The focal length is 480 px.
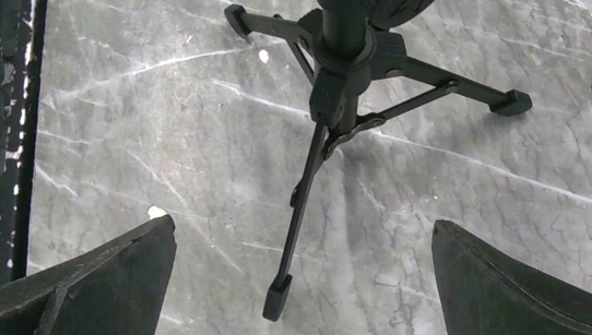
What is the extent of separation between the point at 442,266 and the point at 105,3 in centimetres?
25.8

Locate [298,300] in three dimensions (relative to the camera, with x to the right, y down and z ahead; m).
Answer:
(0.002, 0.068, 0.241)

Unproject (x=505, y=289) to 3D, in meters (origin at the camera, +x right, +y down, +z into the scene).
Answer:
(0.040, 0.024, 0.089)

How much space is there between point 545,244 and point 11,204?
0.945 feet

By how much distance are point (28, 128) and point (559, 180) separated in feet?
0.970

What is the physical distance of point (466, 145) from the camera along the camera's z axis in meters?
0.249

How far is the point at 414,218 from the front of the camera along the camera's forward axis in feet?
0.799

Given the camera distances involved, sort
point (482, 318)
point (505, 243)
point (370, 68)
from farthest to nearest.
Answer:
point (505, 243), point (370, 68), point (482, 318)

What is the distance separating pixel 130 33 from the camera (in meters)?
0.287

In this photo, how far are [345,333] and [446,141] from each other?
4.45 inches

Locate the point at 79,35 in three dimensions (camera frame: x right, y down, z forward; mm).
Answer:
(-130, -79, 290)

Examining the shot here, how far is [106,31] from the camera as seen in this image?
0.289 metres

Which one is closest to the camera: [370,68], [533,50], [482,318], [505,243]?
[482,318]

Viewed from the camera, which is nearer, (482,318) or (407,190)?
(482,318)

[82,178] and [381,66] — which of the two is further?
[82,178]

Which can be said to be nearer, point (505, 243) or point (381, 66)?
point (381, 66)

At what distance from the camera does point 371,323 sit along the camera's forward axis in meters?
0.235

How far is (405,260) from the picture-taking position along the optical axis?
23.9 centimetres

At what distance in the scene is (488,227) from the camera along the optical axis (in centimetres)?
23.8

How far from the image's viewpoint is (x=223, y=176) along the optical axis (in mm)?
260

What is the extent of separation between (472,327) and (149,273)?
0.085 meters

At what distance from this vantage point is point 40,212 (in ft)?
0.877

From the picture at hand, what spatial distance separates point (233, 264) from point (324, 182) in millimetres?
64
